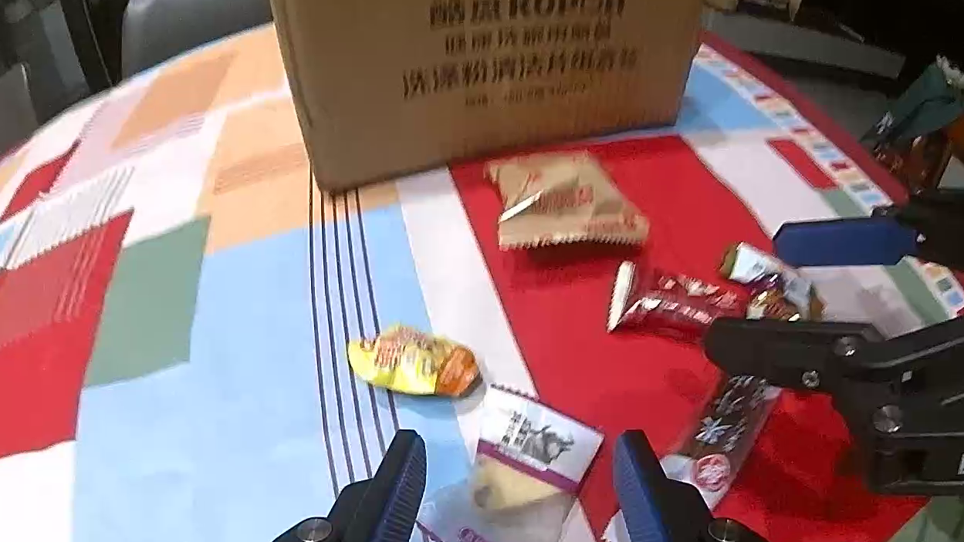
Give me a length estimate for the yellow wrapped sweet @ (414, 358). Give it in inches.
I'd say 1.9 inches.

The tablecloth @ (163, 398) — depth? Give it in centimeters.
Roughly 16.2 centimeters from the viewpoint.

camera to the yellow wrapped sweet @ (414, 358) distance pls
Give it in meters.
The yellow wrapped sweet @ (414, 358) sits about 0.159 meters away.

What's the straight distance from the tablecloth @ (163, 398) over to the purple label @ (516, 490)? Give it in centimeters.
Close to 15.6 centimeters.

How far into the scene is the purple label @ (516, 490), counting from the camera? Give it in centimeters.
Depth: 14.1 centimeters.

